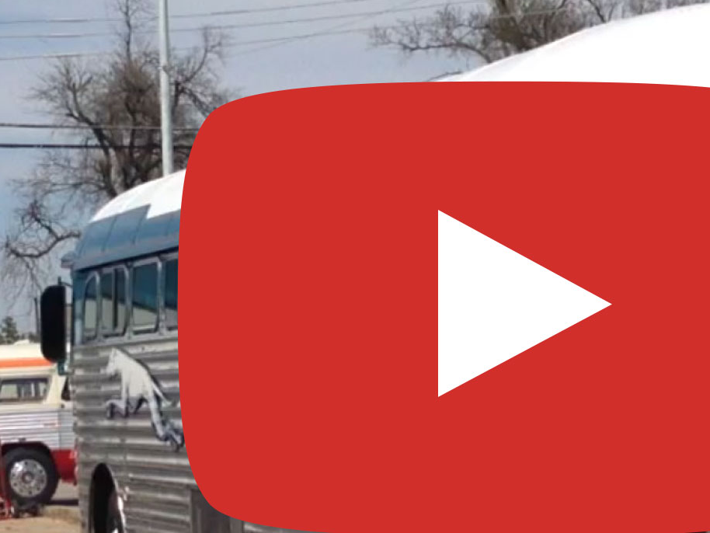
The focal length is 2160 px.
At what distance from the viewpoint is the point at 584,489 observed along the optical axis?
6.90m

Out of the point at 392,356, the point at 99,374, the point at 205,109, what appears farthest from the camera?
the point at 205,109

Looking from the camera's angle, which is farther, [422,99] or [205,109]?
[205,109]

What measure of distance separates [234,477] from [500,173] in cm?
128

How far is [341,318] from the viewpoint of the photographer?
22.0 ft

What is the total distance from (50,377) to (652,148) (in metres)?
29.6

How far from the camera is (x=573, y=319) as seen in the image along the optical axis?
6487 millimetres

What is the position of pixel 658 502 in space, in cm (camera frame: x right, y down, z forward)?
(99, 77, 704)

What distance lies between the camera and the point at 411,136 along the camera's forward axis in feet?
23.3

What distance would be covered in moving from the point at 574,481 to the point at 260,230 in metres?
1.34

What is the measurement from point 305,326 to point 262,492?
546 millimetres

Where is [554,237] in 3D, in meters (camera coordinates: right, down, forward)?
(0.61, -0.09, 6.60)

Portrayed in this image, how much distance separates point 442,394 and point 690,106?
78.6 inches

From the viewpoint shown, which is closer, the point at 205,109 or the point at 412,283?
the point at 412,283

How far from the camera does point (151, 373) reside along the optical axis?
46.9ft

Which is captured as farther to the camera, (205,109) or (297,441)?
(205,109)

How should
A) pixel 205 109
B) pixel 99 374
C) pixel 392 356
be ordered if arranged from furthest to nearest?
pixel 205 109 → pixel 99 374 → pixel 392 356

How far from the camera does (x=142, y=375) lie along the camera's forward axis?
14.6 metres

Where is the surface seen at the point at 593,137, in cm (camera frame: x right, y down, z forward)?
(79, -43, 717)

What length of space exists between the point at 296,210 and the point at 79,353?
9687mm

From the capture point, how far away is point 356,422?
21.5ft

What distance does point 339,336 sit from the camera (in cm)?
667

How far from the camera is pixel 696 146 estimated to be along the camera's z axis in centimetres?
726
